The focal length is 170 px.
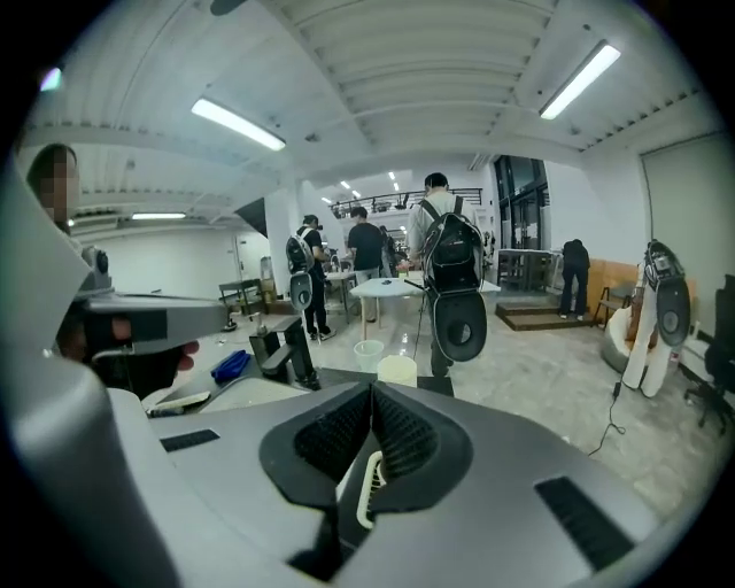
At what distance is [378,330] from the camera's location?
264.9 cm

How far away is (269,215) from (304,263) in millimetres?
2564

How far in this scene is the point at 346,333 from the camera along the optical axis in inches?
104.70

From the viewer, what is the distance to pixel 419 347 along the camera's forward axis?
6.894 feet

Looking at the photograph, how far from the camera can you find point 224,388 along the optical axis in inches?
16.80

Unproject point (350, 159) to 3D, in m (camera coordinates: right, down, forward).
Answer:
(-0.347, -2.364, 2.506)

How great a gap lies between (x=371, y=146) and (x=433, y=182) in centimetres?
207.6

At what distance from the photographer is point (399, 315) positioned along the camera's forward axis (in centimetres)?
311.6

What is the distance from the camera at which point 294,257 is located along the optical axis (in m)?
2.025

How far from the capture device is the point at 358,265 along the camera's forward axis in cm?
281.9

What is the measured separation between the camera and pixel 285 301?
3757mm

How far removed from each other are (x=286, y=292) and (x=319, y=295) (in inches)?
81.66

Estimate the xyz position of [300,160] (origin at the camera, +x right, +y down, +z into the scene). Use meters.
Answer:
(-1.286, -2.495, 2.554)

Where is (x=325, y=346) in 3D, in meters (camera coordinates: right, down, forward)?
(-0.634, 0.679, 2.336)

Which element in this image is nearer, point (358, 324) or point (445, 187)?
point (445, 187)

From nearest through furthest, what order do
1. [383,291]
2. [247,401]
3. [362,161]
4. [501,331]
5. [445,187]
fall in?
[247,401], [445,187], [383,291], [501,331], [362,161]

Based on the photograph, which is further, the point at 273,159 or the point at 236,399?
the point at 273,159

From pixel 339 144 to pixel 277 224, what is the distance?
2225 mm

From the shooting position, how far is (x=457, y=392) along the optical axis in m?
1.338

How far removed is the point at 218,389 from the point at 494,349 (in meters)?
2.392

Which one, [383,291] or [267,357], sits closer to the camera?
[267,357]

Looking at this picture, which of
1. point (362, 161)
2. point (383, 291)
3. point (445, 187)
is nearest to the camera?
point (445, 187)

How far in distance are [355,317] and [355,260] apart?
107.3 centimetres
